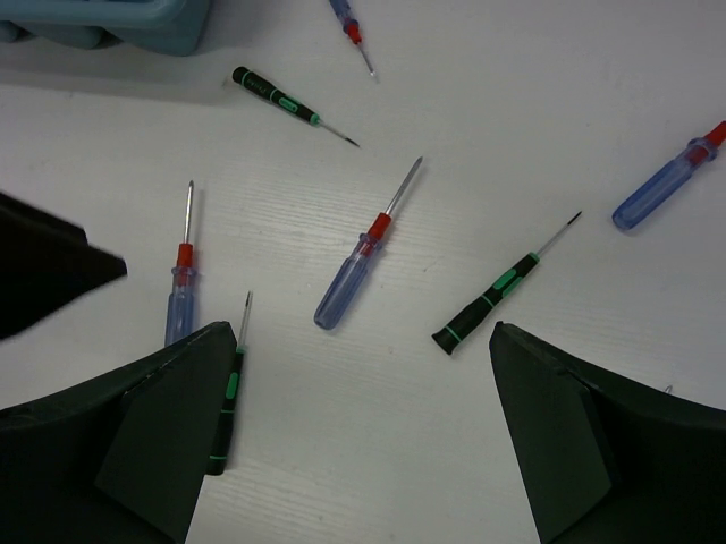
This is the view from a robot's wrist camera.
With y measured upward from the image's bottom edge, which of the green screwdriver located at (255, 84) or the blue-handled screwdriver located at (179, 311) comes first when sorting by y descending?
the green screwdriver
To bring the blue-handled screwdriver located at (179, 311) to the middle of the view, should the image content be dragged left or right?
right
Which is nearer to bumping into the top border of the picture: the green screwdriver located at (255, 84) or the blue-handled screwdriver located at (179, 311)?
the green screwdriver
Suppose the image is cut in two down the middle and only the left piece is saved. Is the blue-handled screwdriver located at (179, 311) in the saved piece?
yes
